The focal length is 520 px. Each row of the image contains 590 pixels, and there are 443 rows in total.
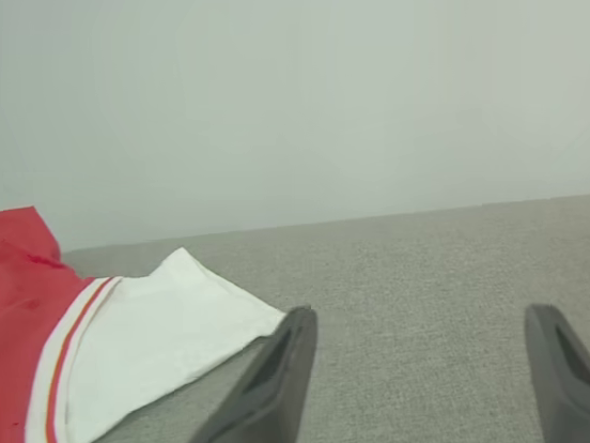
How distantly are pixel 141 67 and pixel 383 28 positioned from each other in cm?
23.8

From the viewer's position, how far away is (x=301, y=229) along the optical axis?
0.427 metres

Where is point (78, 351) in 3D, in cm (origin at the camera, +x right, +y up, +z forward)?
(-11.4, -7.1, 30.1)

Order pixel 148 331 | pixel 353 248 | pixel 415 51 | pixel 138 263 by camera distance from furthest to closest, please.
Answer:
pixel 415 51 > pixel 138 263 > pixel 353 248 > pixel 148 331

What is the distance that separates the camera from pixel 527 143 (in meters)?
0.573

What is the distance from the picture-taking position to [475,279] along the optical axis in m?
0.303

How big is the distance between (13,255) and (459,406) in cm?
31.8

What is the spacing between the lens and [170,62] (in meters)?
0.570

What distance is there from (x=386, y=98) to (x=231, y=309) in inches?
13.38

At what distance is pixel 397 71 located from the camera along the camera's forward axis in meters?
0.556

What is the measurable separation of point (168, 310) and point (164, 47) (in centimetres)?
32.8

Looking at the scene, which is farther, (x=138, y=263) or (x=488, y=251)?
(x=138, y=263)

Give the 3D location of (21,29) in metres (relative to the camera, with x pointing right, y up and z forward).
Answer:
(-0.245, 0.173, 0.568)

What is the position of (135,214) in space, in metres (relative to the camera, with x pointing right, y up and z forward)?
(-0.170, 0.004, 0.629)

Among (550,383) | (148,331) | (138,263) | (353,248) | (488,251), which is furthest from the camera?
(138,263)

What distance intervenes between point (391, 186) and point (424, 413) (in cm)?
40.9

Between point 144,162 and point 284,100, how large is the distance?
16.2 cm

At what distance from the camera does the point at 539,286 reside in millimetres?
285

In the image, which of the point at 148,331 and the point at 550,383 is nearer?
the point at 550,383

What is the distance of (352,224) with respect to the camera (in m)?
0.422

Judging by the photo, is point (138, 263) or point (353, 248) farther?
point (138, 263)

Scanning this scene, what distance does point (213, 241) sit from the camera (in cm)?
43.5

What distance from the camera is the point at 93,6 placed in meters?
0.558
